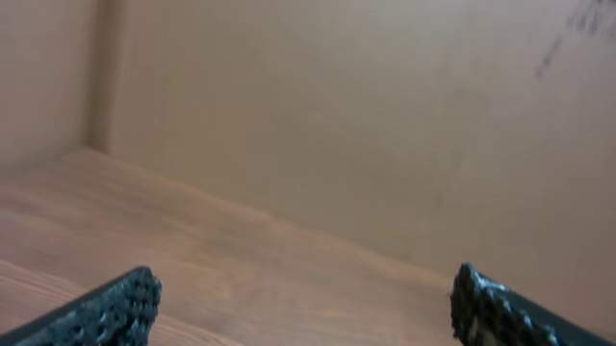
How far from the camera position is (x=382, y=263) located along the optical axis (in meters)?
0.763

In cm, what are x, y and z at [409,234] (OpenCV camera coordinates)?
(25.5, 15.3, 79.2)

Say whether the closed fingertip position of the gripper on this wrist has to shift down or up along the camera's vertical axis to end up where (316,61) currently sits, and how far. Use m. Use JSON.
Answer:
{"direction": "up", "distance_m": 0.274}

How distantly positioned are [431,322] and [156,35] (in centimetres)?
84.3

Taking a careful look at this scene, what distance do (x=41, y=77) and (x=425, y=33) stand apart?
0.780 meters

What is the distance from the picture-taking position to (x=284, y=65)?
67.9 cm

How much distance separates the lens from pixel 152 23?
2.209 feet

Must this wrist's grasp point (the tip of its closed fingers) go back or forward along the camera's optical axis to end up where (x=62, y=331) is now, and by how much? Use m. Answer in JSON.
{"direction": "back", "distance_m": 0.035}

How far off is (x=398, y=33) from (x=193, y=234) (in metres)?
0.584

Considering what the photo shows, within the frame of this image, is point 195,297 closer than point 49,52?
Yes

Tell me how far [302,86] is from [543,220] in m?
0.659

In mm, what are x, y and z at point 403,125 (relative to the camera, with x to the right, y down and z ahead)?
(212, -108, 700)

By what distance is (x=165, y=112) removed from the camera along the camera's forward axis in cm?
74.0

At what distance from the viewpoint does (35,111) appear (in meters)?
0.632

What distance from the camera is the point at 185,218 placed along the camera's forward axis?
662mm

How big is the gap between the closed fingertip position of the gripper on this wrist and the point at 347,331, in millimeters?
511

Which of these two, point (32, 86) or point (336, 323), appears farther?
point (32, 86)

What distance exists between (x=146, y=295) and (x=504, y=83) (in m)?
0.760

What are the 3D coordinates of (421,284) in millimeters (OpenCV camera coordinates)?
(266, 261, 737)

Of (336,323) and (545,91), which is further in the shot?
(545,91)

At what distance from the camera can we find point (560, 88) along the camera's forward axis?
647 millimetres

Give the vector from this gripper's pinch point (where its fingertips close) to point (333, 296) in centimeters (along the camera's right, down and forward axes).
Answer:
(4.9, 20.4, 50.9)

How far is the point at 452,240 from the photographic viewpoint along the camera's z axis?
31.03 inches

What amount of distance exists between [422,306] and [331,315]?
0.230 m

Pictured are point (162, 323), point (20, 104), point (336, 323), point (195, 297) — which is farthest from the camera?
point (20, 104)

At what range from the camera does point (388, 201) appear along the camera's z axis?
0.766 metres

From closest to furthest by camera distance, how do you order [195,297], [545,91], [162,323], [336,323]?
[162,323], [195,297], [336,323], [545,91]
